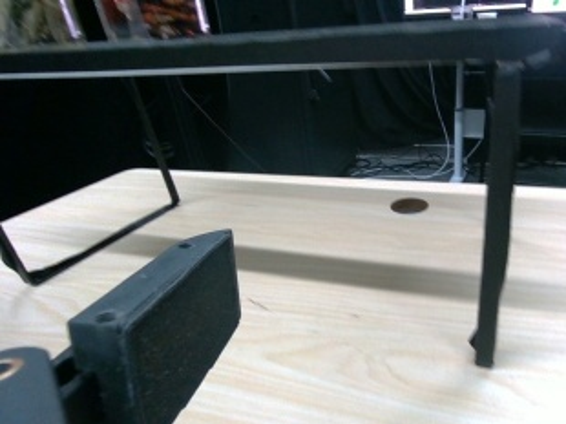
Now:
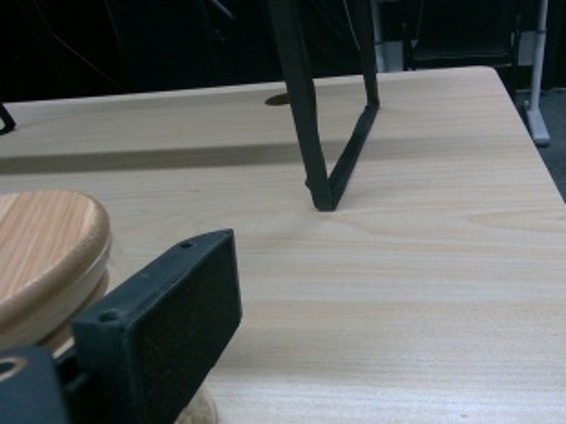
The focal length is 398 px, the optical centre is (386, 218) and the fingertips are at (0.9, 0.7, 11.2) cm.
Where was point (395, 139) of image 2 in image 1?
[528, 282]
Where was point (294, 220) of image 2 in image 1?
[456, 372]
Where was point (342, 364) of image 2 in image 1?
out of view
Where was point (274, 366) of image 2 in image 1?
out of view
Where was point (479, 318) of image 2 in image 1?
out of view
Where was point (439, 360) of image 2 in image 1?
out of view
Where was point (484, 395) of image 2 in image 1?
out of view
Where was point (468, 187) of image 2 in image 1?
out of view
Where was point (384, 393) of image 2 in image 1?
out of view
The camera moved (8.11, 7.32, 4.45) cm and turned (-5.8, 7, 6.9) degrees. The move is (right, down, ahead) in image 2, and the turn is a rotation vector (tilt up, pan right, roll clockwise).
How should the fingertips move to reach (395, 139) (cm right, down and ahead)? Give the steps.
Match in image 1: (528, 282)
Lens distortion: small
Corrected for the turn = (528, 282) rotated by (5.8, -7, -6.9) degrees = (478, 226)
Disparity in y = 226 − 139 = 87 px
Pixels from centre = 226 − 218 = 8 px
Depth = (focal length × move down − pixels from centre × move ahead) / disparity = (398 × 7.32 − 8 × 4.45) / 87 = (2913.36 − 35.6) / 87 = 2877.76 / 87 = 33.1 cm
Right of the camera = (x − centre x) × depth / focal length = (395 − 386) × 33.1 / 398 = 0.7 cm
Down from the camera = (y − centre y) × depth / focal length = (139 − 218) × 33.1 / 398 = -6.6 cm
From the fingertips = (right, down, depth) − fingertips = (0.7, -6.6, 33.1) − (0.9, 0.7, 11.2) = (-0.2, -7.3, 21.9) cm
Between the fingers? no
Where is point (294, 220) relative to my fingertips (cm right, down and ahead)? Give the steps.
Match in image 1: (456, 372)
Lens distortion: small
Corrected for the turn = (456, 372) rotated by (5.8, -7, -6.9) degrees = (420, 319)
Disparity in x = 420 − 294 = 126 px
Pixels from centre = 420 − 386 = 34 px
Depth = (focal length × move right − pixels from centre × move ahead) / disparity = (398 × 8.11 − 34 × 4.45) / 126 = (3227.78 − 151.3) / 126 = 3076.48 / 126 = 24.4 cm
Right of the camera = (x − centre x) × depth / focal length = (294 − 386) × 24.4 / 398 = -5.6 cm
Down from the camera = (y − centre y) × depth / focal length = (220 − 218) × 24.4 / 398 = 0.1 cm
From the fingertips = (right, down, depth) − fingertips = (-5.6, 0.1, 24.4) − (0.9, 0.7, 11.2) = (-6.5, -0.6, 13.2) cm
Between the fingers? no
